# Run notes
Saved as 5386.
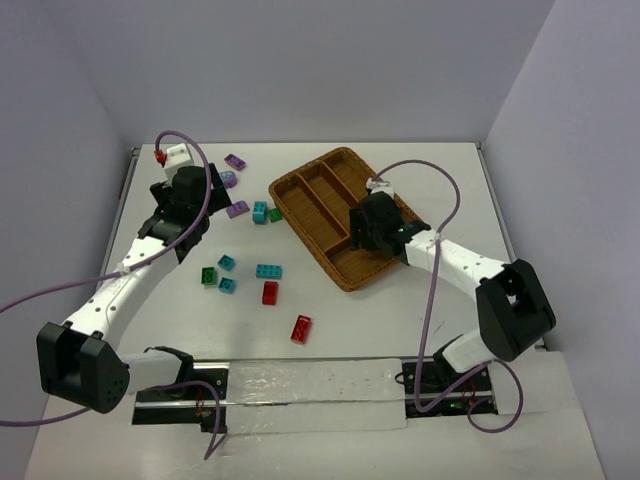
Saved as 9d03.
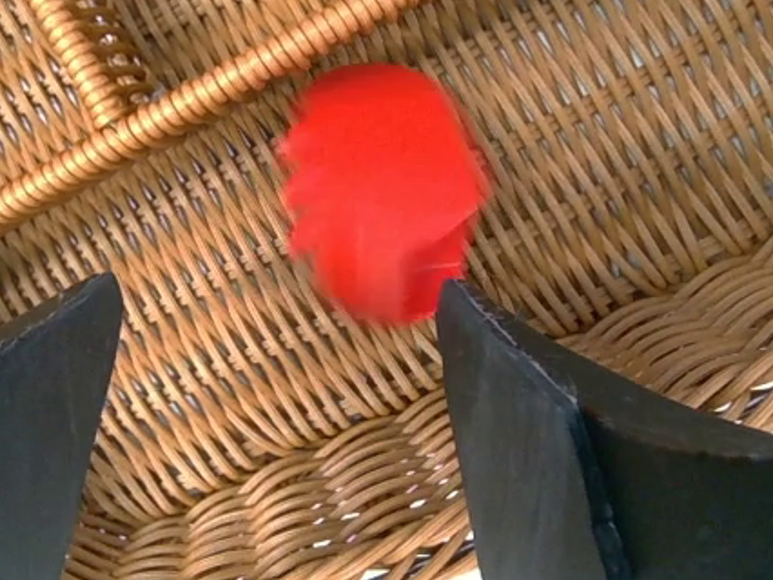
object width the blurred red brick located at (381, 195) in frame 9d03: 53 mm
